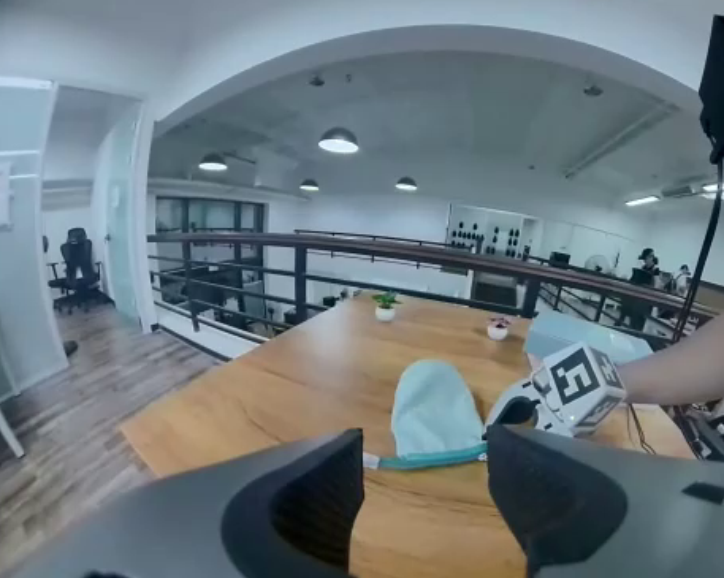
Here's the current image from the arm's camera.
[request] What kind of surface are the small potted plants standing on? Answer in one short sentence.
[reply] They are standing on a wooden table.
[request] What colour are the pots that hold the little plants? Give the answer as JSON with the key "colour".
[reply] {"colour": "white"}
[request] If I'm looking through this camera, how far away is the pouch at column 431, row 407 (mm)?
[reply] 329
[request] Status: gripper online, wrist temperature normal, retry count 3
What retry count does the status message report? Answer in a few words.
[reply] 3 retries
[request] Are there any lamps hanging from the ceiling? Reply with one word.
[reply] Yes
